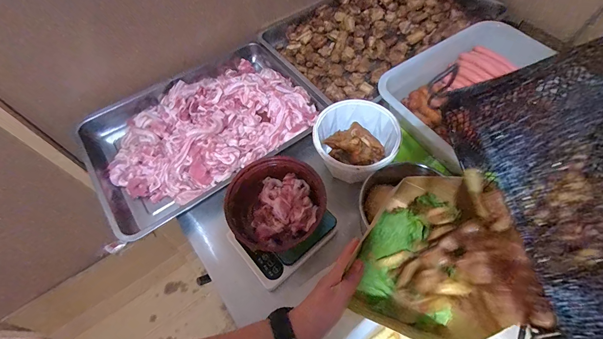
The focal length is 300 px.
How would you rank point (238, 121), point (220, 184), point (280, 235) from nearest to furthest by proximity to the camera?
1. point (280, 235)
2. point (220, 184)
3. point (238, 121)

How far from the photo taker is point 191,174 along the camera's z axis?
606 millimetres

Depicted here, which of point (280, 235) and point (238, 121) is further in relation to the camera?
point (238, 121)

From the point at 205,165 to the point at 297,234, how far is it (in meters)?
0.235

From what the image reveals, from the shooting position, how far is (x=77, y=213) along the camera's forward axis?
47.3 centimetres

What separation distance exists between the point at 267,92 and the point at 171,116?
8.56 inches

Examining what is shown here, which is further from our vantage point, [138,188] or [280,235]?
[138,188]

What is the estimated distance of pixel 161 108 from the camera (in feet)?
2.152

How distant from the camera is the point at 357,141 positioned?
60.5 cm

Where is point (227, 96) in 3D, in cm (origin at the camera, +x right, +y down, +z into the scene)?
(-16.9, -16.8, 69.2)

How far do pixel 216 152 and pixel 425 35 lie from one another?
61.9cm

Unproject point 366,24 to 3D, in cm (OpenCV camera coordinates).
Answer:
(17.5, -39.0, 81.1)

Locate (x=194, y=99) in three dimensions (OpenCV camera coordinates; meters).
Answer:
(-0.239, -0.156, 0.672)

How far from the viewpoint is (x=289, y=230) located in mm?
515

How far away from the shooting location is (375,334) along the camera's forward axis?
0.438m

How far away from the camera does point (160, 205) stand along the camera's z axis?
1.969 feet

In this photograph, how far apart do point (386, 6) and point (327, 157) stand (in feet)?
1.786

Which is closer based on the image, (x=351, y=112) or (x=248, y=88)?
(x=351, y=112)

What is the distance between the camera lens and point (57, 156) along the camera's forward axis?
0.594 meters

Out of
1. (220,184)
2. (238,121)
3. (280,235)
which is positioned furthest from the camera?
(238,121)

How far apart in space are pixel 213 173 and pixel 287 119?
19.9 centimetres

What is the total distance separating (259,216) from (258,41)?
0.474 m

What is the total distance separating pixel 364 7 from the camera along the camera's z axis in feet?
2.708
